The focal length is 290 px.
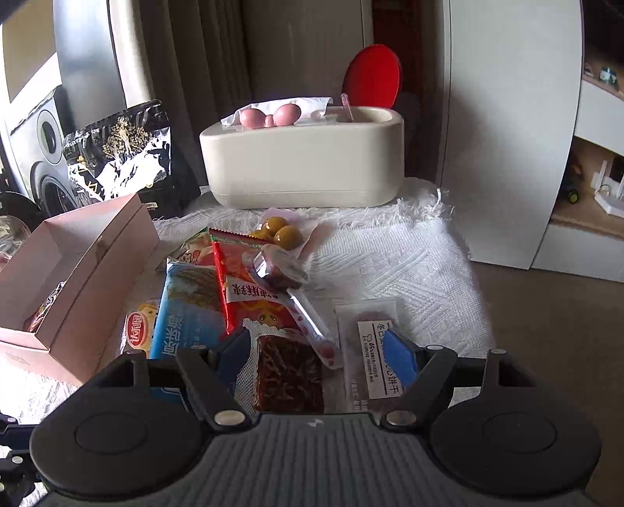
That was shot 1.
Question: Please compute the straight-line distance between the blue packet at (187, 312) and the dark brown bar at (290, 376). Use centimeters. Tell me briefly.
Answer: Just about 7.1 cm.

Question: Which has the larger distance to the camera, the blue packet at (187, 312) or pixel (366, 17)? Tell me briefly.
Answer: That would be pixel (366, 17).

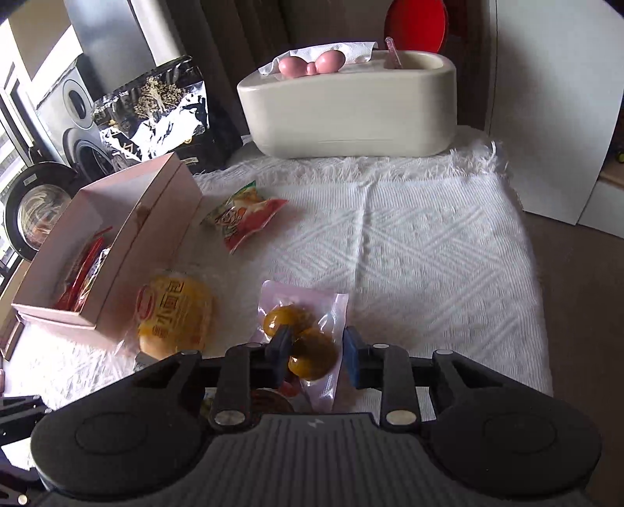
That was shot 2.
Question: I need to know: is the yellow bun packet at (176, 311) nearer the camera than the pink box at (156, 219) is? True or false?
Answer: true

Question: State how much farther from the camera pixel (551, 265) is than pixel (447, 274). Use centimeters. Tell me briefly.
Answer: Close to 52.3 cm.

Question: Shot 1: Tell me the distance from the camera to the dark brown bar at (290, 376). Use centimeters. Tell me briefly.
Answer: Looks like 15.3 cm.

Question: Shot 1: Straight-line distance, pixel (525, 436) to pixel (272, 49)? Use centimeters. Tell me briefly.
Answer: Approximately 78.5 cm.

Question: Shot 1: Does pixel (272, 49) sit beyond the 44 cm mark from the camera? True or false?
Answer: true

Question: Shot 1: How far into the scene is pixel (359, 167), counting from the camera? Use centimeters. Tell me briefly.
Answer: It's about 28.7 cm away.

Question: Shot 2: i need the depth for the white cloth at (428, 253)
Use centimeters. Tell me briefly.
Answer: Approximately 20.8 cm.

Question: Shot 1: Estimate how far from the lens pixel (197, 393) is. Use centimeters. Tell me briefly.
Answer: It's 6.1 cm away.

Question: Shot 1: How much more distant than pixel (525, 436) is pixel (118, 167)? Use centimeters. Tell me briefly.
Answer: Close to 28.5 cm.

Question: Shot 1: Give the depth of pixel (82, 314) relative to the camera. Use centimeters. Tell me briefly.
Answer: About 17.4 cm.

